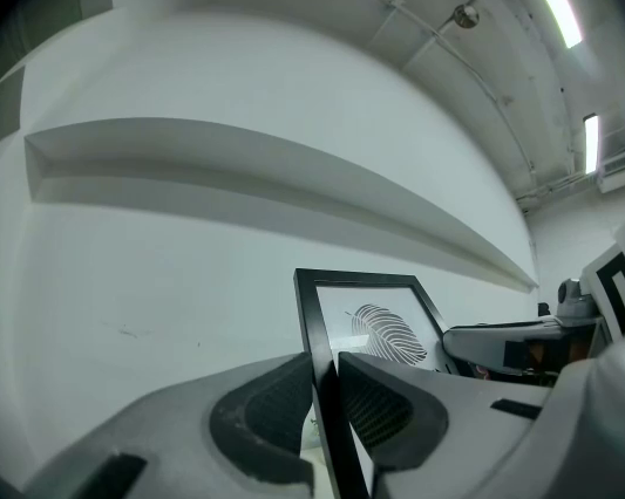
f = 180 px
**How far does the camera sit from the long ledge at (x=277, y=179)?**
19 inches.

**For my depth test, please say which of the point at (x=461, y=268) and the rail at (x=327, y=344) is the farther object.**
The point at (x=461, y=268).

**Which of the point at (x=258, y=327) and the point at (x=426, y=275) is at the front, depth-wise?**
The point at (x=258, y=327).

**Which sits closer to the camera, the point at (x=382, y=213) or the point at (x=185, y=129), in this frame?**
The point at (x=185, y=129).

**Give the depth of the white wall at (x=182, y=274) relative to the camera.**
14 inches.

